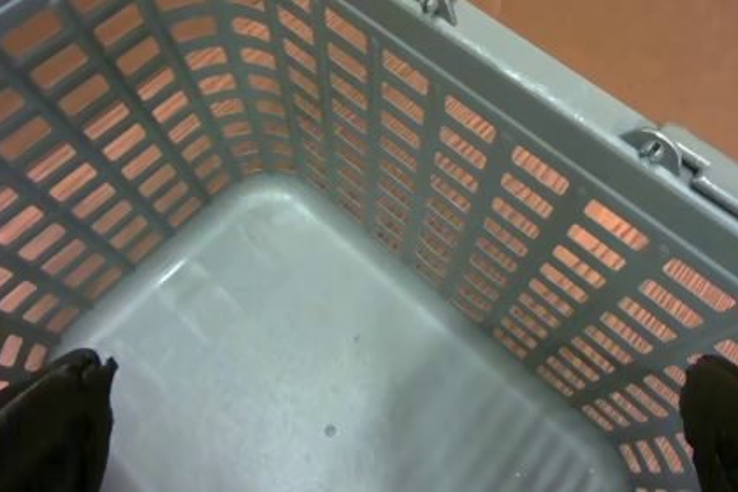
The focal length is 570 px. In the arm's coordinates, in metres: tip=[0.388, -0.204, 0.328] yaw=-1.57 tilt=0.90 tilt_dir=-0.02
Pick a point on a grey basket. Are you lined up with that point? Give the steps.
Grey basket: at (559, 211)
Going straight down, the gripper lands at: (398, 440)
Gap right in the image: about 0.066 m
Gap up in the image: about 0.084 m
Image right, in the arm's axes = (cos(yaw), sin(yaw)) = (cos(-1.57), sin(-1.57)) = (0.001, -1.000)
Image up, in the arm's axes = (-sin(yaw), cos(yaw)) = (1.000, 0.001)
Move = gap right * image right + gap up * image up = 0.066 * (0.001, -1.000) + 0.084 * (1.000, 0.001) = (0.084, -0.066) m
Target = tip + move = (0.388, -0.204) + (0.084, -0.066) = (0.472, -0.270) m
Distance to move = sqrt(0.084^2 + (-0.066)^2) = 0.107 m
Lined up (within 0.02 m)? 0.107 >= 0.02, so no
